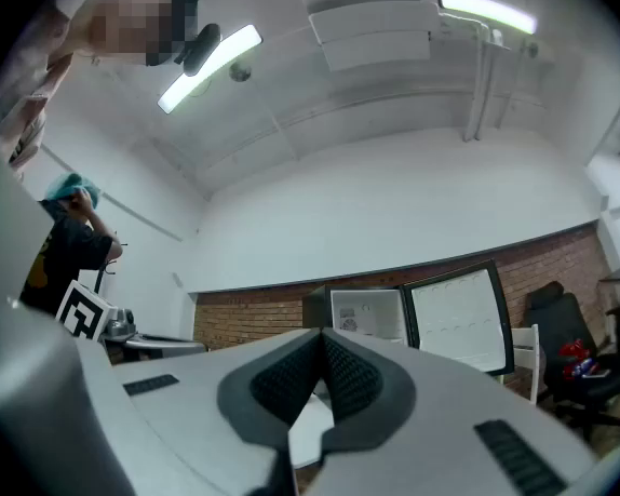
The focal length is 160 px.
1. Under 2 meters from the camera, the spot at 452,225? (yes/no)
yes
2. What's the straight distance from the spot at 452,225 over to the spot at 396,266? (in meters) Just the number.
0.60
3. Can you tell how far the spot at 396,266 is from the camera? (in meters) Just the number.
1.11
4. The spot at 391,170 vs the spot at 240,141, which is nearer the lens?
spot at 391,170
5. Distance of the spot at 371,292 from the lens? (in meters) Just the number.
0.66
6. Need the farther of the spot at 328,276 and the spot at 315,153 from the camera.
spot at 315,153
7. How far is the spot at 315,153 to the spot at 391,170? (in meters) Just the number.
0.99
